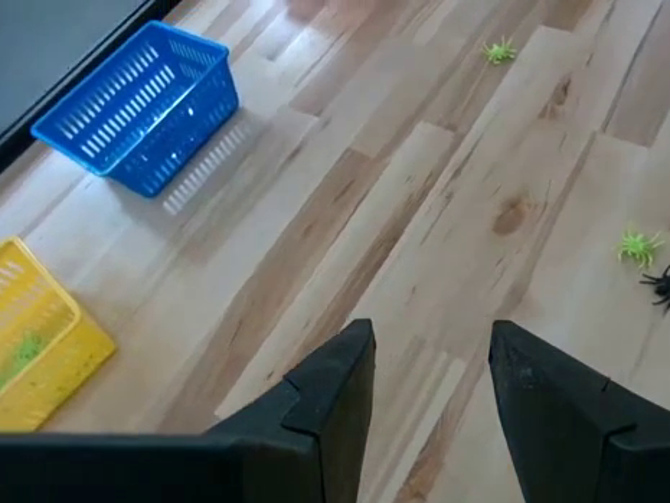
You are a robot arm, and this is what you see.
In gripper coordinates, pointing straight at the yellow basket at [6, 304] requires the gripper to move down.
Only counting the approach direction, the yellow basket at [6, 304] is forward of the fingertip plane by 8.9 inches.
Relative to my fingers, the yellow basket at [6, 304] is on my left.
